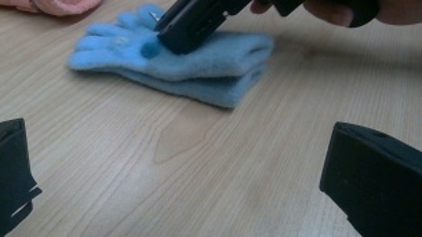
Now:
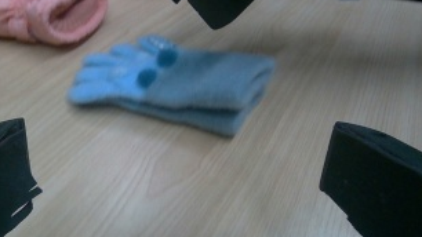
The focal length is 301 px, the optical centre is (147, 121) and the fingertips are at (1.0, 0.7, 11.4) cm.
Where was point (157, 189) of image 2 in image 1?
[164, 156]
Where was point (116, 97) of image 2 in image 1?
[117, 65]
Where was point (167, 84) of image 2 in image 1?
[171, 57]
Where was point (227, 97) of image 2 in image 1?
[226, 63]
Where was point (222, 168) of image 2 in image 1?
[227, 140]
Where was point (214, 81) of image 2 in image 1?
[213, 51]
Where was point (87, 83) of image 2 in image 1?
[88, 50]
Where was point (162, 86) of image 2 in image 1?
[165, 58]
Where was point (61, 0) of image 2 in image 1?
out of view
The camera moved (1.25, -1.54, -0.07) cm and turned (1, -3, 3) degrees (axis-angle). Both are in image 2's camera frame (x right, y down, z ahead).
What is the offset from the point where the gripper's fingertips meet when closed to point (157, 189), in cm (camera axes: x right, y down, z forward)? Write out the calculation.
Same point in image 1: (164, 156)
Lens distortion: small
With the camera's turn undone = (164, 156) rotated by (-1, 3, -3) degrees = (182, 160)
Disparity in y = 160 - 189 = -29 px
Pixels from centre = 160 - 121 = 39 px
Depth = (focal length * move down - pixels from centre * move ahead) / disparity = (301 * (-1.54) - 39 * (-0.07)) / (-29) = (-463.54 - (-2.73)) / (-29) = -460.81 / (-29) = 15.9 cm
Right of the camera = (x - centre x) * depth / focal length = (157 - 147) * 15.9 / 301 = 0.5 cm
Down from the camera = (y - centre y) * depth / focal length = (189 - 121) * 15.9 / 301 = 3.6 cm
Offset = (right, down, depth) - fingertips = (0.5, 3.6, 15.9) - (1.0, 0.7, 11.4) = (-0.5, 2.9, 4.5) cm
Would closing now pinch that exact spot? no
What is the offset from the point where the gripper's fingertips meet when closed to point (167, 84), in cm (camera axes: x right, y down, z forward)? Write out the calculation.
Same point in image 1: (171, 57)
Lens distortion: small
With the camera's turn undone = (171, 57) rotated by (-1, 3, -3) degrees = (184, 61)
Disparity in y = 61 - 84 = -23 px
Pixels from centre = 61 - 121 = -60 px
Depth = (focal length * move down - pixels from centre * move ahead) / disparity = (301 * (-1.54) - (-60) * (-0.07)) / (-23) = (-463.54 - 4.2) / (-23) = -467.74 / (-23) = 20.3 cm
Right of the camera = (x - centre x) * depth / focal length = (167 - 147) * 20.3 / 301 = 1.3 cm
Down from the camera = (y - centre y) * depth / focal length = (84 - 121) * 20.3 / 301 = -2.5 cm
Offset = (right, down, depth) - fingertips = (1.3, -2.5, 20.3) - (1.0, 0.7, 11.4) = (0.3, -3.2, 8.9) cm
Would closing now pinch that exact spot? no
